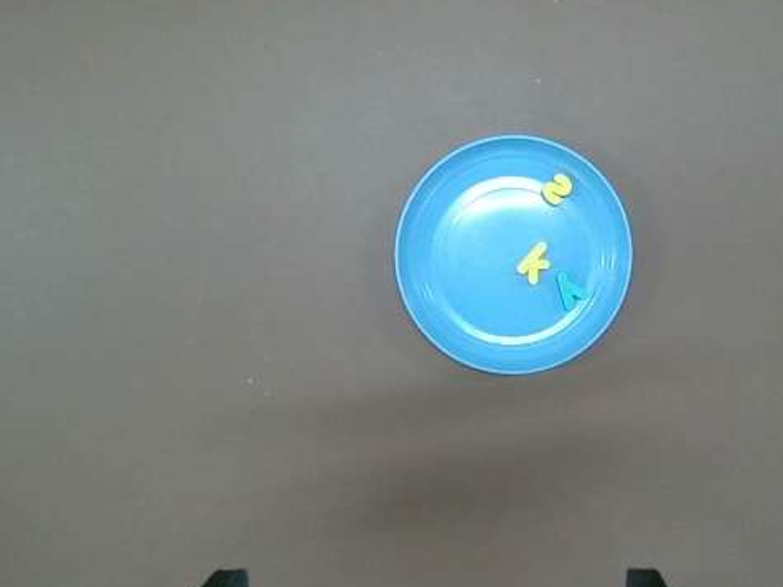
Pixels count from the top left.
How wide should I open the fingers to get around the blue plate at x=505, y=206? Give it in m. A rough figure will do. About 0.20m across.
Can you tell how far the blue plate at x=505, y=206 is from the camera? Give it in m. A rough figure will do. Its depth is about 0.54m.
